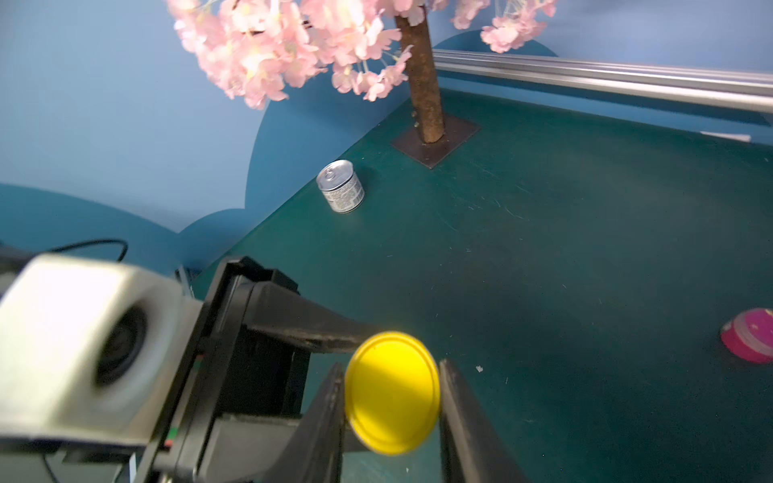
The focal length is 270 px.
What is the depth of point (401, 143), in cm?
61.7
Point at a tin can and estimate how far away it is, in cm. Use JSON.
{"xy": [339, 185], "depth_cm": 49.4}
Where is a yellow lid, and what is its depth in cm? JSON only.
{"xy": [393, 381], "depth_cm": 8.8}
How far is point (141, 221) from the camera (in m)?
0.505
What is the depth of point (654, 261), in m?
0.317
